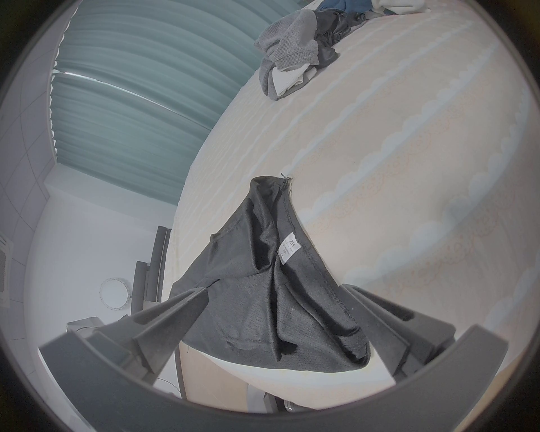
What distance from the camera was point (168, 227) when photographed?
216.7 cm

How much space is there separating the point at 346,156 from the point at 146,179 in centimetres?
264.6

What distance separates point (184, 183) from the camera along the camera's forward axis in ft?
6.75

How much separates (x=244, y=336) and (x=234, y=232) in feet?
0.49

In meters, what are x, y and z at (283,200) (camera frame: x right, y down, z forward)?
(0.016, -0.019, 0.179)

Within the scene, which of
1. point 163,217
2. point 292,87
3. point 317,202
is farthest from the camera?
point 163,217

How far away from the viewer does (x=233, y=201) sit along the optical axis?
292 mm

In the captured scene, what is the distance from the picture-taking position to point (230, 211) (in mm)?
289

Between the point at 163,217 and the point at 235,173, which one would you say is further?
the point at 163,217

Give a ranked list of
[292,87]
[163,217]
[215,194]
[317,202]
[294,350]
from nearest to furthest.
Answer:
1. [294,350]
2. [317,202]
3. [292,87]
4. [215,194]
5. [163,217]

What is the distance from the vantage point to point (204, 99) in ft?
3.73

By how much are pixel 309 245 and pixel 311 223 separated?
2.2cm

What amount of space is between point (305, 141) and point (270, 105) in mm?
225

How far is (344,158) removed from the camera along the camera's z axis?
13.2 centimetres

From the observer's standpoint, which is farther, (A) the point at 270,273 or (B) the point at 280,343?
(A) the point at 270,273

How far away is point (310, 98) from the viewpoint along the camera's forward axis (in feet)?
0.66

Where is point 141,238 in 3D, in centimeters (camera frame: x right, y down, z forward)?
(-207.0, 36.2, 187.2)

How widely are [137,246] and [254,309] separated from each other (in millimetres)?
2671

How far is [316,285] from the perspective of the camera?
11.6 cm

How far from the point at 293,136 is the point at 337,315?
0.23 m

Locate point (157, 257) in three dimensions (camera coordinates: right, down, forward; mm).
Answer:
(-1731, 641, 1865)

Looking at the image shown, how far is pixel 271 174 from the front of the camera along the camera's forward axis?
0.716 feet
